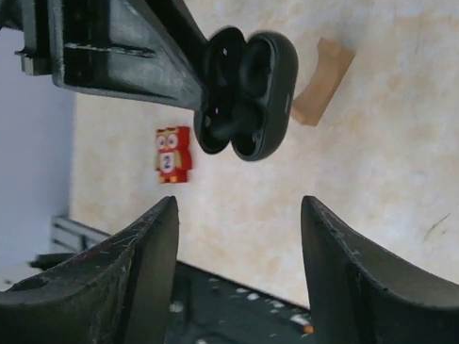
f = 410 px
Panning which way, right or left, would bring the arched wooden block at (335, 56) through the centre of the view before it exits? Answer: Right.
Sweeping your gaze from the left side of the picture, which of the red owl toy or the arched wooden block at (335, 56) would you notice earlier? Answer: The red owl toy.
Taking the top-left corner as the origin, which would have the minimum y pixel coordinate, the red owl toy or the arched wooden block at (335, 56)? Answer: The arched wooden block.
